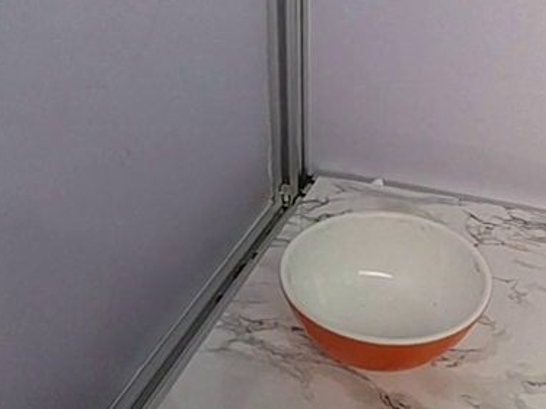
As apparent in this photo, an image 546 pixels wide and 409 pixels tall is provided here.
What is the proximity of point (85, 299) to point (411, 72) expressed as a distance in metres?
0.35

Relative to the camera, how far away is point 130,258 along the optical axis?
0.31m

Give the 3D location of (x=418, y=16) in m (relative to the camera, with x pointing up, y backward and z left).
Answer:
(0.174, -0.416, -0.131)

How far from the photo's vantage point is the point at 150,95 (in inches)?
12.09

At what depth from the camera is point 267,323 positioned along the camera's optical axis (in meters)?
0.31

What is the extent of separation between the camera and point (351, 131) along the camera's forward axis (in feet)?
1.63

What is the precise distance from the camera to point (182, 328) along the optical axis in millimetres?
364

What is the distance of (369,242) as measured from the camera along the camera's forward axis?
308 millimetres

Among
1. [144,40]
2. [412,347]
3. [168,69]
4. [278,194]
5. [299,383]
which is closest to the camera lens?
[412,347]

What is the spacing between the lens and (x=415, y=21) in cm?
41.9

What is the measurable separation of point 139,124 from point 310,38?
235mm

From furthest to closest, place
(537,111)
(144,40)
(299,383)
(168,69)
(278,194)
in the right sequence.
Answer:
1. (278,194)
2. (537,111)
3. (168,69)
4. (144,40)
5. (299,383)

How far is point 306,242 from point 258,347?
0.233 feet

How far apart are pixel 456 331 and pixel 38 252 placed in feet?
0.70

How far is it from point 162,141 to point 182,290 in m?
0.12

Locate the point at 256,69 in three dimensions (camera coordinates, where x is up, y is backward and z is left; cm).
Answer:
(12.4, -44.1, 1.5)

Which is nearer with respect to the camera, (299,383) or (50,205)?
(50,205)

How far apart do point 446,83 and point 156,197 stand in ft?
0.94

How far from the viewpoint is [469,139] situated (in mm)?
449

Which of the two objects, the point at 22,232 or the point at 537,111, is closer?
the point at 22,232

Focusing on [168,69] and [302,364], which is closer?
[302,364]

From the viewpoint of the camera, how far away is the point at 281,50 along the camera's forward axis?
45.9 centimetres

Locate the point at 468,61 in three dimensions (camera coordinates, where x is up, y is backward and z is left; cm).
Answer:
(13.3, -41.6, -17.8)
